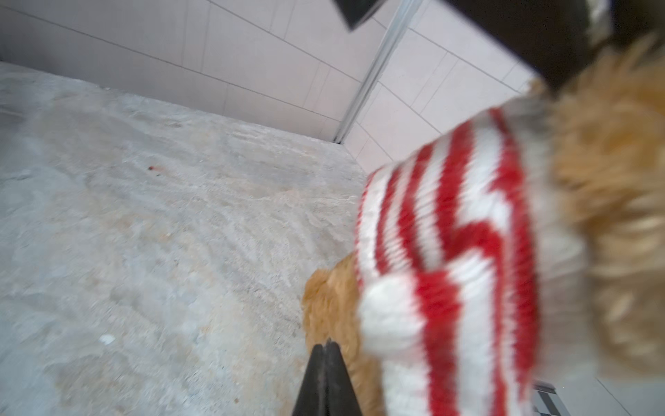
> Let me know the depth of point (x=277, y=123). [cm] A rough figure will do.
68 centimetres
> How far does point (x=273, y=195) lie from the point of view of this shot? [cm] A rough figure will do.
42 centimetres
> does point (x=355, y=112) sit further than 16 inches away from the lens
Yep
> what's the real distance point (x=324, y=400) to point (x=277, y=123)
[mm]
702 millimetres
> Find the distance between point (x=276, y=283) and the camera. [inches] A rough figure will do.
12 inches
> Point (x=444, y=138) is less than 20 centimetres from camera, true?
Yep
